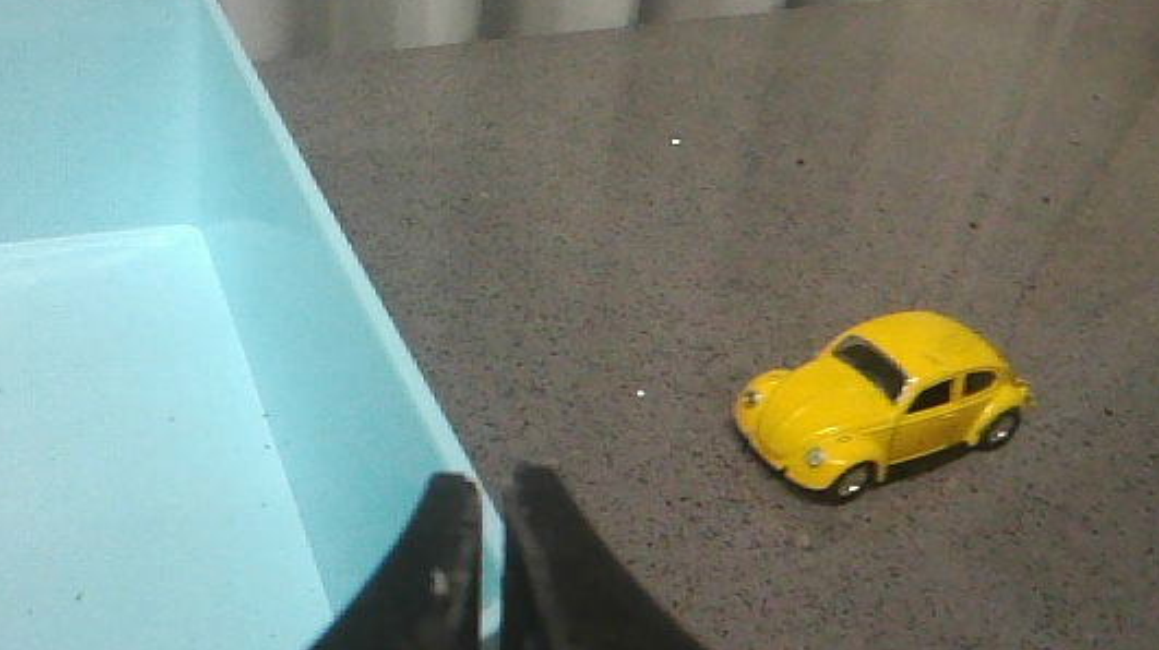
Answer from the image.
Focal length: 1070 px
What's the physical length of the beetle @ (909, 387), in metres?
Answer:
I make the beetle @ (909, 387) about 0.087 m.
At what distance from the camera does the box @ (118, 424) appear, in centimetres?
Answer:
Depth: 34.2 cm.
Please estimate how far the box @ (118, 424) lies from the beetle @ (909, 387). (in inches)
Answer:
I get 9.9 in.
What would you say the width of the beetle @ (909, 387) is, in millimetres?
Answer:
46 mm wide.
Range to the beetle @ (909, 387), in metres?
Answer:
Looks like 0.343 m.
